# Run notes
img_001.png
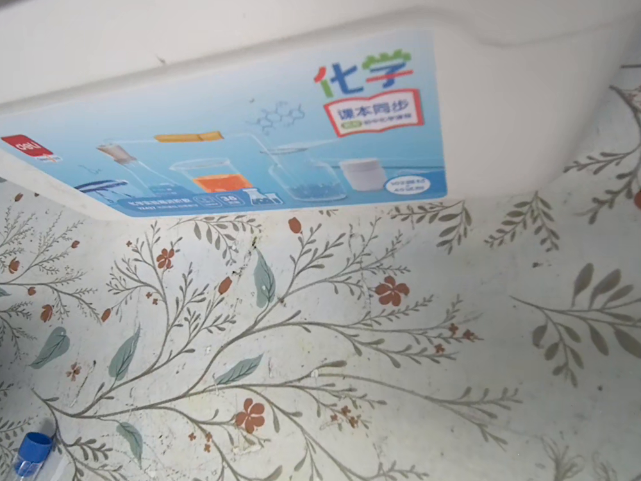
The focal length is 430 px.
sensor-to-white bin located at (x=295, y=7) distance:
4.1 inches.
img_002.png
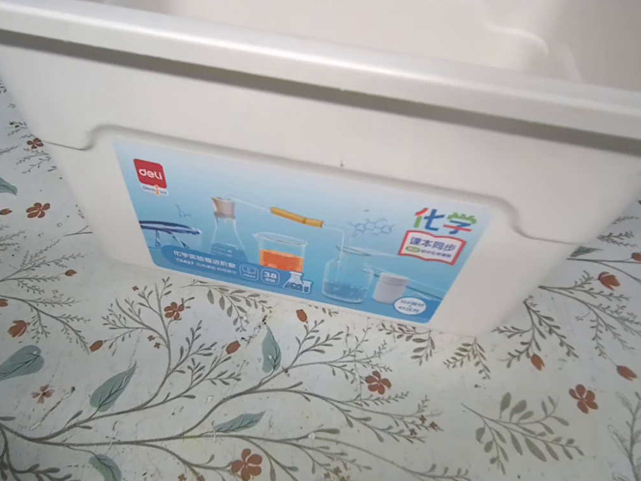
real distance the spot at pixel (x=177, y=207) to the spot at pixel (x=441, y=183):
5.3 inches.
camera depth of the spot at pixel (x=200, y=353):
10.2 inches.
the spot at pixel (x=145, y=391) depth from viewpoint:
9.4 inches.
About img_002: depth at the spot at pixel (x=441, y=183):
7.5 inches.
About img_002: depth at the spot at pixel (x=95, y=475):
8.2 inches.
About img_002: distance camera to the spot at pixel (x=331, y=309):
11.5 inches.
